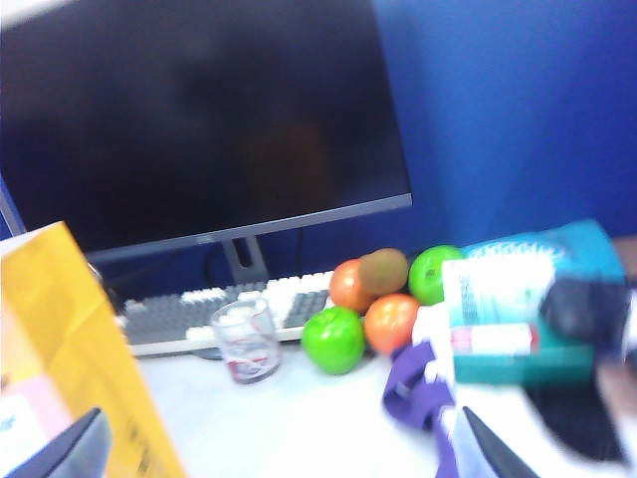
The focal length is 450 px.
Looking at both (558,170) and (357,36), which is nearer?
(357,36)

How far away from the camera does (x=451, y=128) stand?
2.172 ft

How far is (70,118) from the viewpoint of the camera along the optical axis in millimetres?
654

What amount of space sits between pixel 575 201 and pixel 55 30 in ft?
2.512

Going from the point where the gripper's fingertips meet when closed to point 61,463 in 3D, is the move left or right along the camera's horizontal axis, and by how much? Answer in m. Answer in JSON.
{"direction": "left", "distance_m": 0.035}

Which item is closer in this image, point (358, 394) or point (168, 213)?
point (358, 394)

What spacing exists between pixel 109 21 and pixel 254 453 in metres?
0.561

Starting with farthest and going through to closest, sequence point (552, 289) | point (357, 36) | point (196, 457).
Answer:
point (357, 36), point (196, 457), point (552, 289)

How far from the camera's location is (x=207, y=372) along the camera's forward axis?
648 millimetres

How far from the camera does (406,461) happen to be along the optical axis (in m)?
0.412

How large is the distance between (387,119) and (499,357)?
312 millimetres

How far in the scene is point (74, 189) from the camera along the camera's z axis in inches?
27.35

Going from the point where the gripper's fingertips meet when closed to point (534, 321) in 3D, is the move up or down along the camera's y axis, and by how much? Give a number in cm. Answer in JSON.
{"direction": "down", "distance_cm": 3.5}

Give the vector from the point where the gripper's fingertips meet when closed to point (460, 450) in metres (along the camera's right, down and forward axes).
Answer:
(0.034, 0.003, -0.011)

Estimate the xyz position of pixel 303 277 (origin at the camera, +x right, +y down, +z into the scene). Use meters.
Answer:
(-0.035, 0.066, 0.745)

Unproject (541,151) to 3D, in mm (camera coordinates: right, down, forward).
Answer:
(309, -122, 646)

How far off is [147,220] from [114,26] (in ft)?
0.873

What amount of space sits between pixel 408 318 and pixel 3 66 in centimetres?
66.8

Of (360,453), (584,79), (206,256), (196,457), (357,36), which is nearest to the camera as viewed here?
(360,453)

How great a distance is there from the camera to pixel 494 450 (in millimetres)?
82

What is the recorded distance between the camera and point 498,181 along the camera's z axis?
0.673 metres

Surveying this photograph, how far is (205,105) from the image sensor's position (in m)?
0.603

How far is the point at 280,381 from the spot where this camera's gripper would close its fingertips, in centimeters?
51.3

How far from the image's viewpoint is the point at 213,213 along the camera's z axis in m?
0.656

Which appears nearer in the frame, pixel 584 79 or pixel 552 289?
pixel 552 289

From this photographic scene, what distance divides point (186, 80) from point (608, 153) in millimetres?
581

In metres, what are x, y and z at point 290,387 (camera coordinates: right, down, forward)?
(-0.042, 0.187, 0.564)
